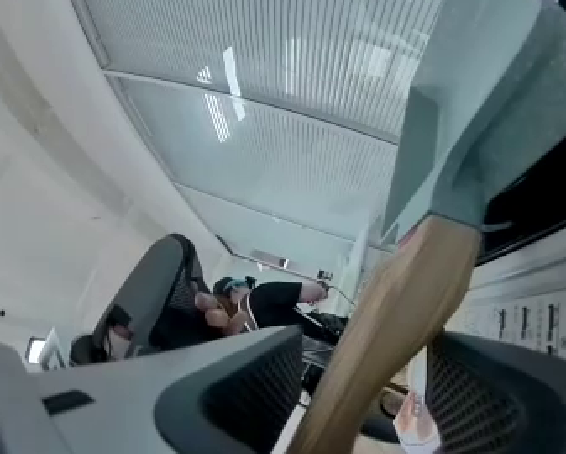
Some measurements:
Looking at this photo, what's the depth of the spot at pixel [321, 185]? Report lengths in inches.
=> 55.5 inches.
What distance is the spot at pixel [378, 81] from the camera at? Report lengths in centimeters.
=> 70.0 centimeters.
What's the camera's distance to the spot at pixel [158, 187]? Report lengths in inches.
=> 99.2 inches.
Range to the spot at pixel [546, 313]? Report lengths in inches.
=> 2.2 inches.
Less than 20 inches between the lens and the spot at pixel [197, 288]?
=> Yes.
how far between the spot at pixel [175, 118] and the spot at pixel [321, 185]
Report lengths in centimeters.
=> 91.8 centimeters.
